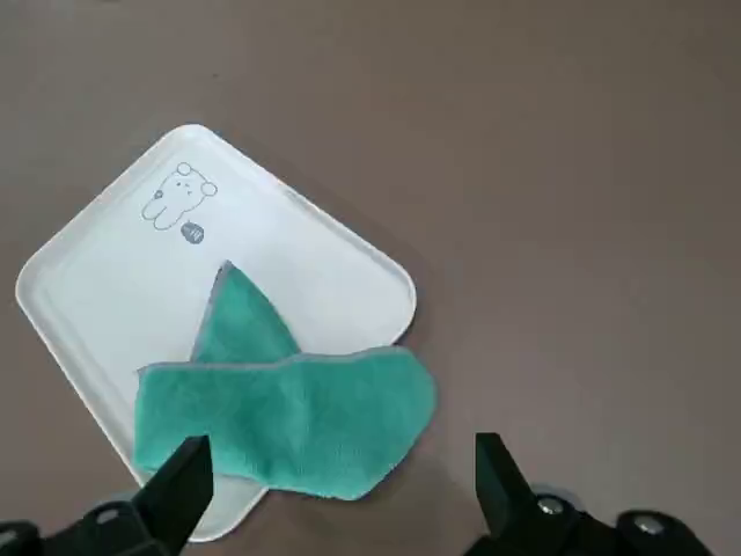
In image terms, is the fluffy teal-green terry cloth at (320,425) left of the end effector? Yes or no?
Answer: yes
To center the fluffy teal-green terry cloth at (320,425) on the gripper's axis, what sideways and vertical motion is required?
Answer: Aligning the claw with the fluffy teal-green terry cloth at (320,425) in the tool frame takes 2.2 cm left and 4.2 cm down.
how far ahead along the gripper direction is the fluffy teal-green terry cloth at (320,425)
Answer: The remaining forward travel before the fingers are even with the fluffy teal-green terry cloth at (320,425) is 10.1 cm.
